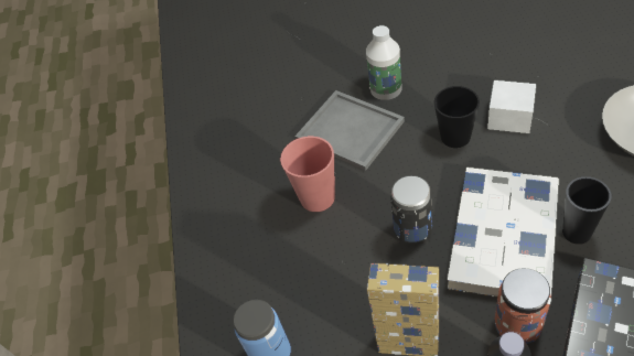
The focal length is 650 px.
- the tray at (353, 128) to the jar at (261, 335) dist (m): 0.50
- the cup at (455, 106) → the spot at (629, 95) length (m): 0.32
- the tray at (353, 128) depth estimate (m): 1.24
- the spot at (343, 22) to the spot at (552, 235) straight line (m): 0.70
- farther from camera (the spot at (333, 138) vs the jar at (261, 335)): spot at (333, 138)
